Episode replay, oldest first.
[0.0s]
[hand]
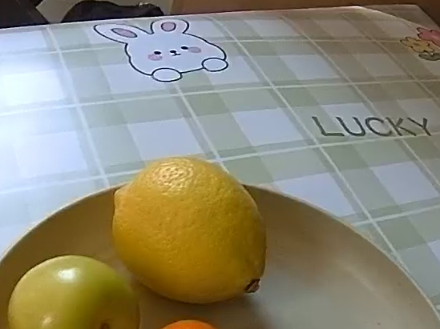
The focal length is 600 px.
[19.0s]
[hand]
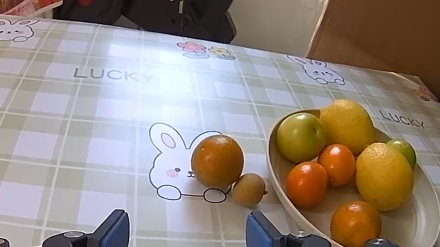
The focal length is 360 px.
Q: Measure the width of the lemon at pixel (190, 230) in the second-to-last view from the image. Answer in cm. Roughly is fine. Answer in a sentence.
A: I'd put it at 6 centimeters.
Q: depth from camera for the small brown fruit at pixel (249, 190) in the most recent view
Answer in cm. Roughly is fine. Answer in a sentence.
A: It's roughly 27 centimeters from the lens.
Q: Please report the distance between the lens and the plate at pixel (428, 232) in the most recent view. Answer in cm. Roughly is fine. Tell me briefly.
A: Maybe 27 centimeters.
